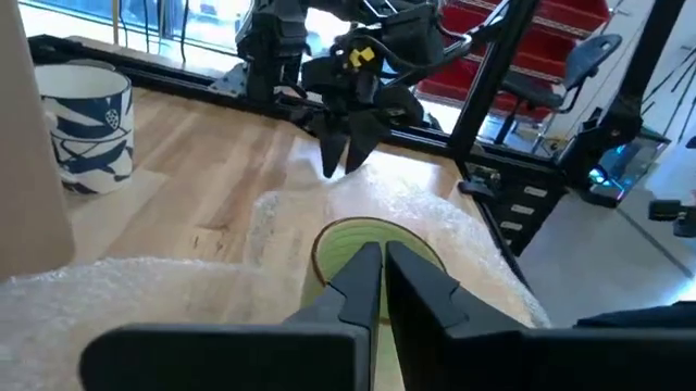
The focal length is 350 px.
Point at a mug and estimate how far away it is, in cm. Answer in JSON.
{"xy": [92, 161], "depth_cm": 32.5}
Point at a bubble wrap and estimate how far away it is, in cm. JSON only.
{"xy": [296, 210], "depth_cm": 42.1}
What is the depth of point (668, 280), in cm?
194.7
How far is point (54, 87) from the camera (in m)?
0.33
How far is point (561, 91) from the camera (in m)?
2.36
